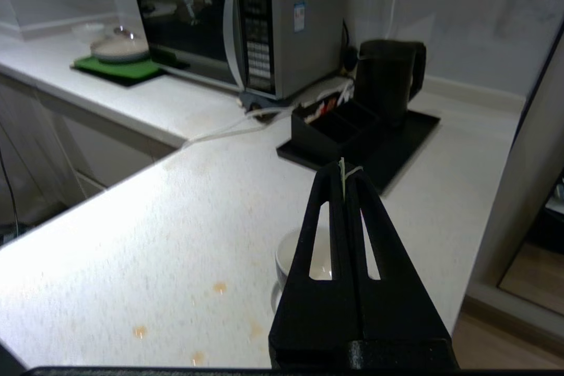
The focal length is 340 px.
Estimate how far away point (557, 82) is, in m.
0.830
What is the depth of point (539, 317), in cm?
121.8
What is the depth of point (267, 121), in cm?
82.5
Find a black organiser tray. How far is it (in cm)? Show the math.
Location: (382, 147)
Edges: (292, 113), (411, 156)
Size in the image = √((411 - 292)² + (156 - 113)²) = 127 px
True size ≈ 26.1 cm
Depth = focal length × true size / size in the image = 340 × 26.1 / 127 = 69.9 cm
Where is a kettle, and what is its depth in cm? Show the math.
Location: (391, 59)
Edges: (383, 122), (394, 40)
Size in the image = √((394 - 383)² + (122 - 40)²) = 83 px
True size ≈ 17.3 cm
Depth = focal length × true size / size in the image = 340 × 17.3 / 83 = 70.9 cm
